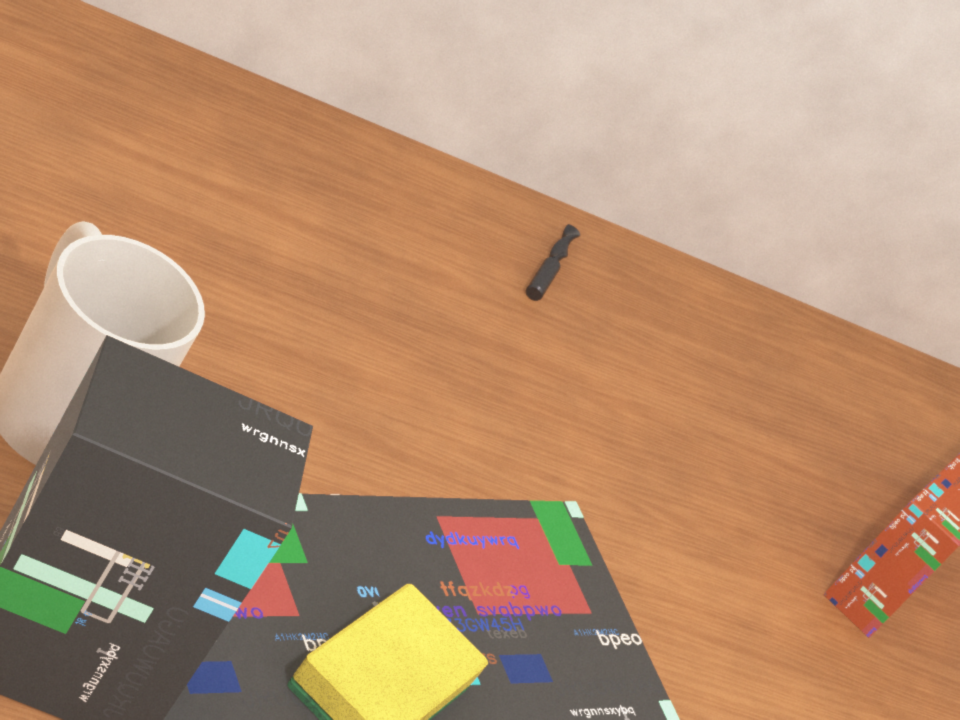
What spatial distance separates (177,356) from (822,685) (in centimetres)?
44.1

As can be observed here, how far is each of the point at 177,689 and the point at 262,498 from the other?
4.61 inches

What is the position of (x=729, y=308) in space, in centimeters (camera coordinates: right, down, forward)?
(17.0, -3.5, 145.1)

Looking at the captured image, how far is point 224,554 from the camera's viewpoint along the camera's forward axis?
0.87 m

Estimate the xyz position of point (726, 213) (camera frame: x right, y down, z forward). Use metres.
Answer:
(0.168, -0.100, 1.450)

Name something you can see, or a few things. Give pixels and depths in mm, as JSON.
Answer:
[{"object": "mug", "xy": [69, 341], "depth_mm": 999}]

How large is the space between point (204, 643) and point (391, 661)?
0.15 metres

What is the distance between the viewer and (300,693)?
1.02 meters

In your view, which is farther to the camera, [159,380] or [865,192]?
[865,192]

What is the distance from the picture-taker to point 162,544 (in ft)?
2.86

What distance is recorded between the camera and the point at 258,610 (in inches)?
41.30

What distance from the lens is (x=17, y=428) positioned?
1.04m

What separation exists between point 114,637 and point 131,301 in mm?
216

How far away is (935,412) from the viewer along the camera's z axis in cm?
148.8

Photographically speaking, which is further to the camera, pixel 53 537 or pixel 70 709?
pixel 70 709

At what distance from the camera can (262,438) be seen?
888mm

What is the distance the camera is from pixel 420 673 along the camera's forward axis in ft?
3.40
